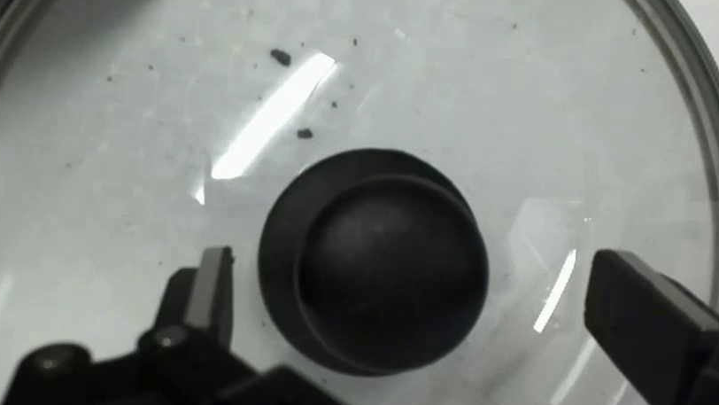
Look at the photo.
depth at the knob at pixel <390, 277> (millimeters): 164
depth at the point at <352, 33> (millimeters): 212
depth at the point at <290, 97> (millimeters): 210
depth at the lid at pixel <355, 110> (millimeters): 213
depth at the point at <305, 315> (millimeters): 166
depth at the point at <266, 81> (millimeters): 208
